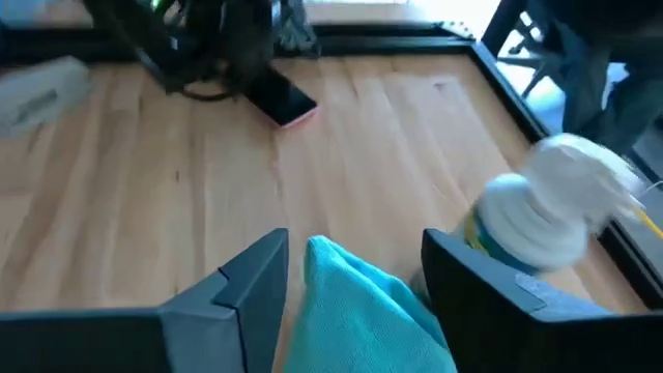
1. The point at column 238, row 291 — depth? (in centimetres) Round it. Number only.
7
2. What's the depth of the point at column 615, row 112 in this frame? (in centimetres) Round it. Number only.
144
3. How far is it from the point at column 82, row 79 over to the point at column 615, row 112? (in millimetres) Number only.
1851
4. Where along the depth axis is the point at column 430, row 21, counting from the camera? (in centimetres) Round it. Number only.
62
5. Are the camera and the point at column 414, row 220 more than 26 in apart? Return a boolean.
False
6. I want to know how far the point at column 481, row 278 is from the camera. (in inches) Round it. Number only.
3
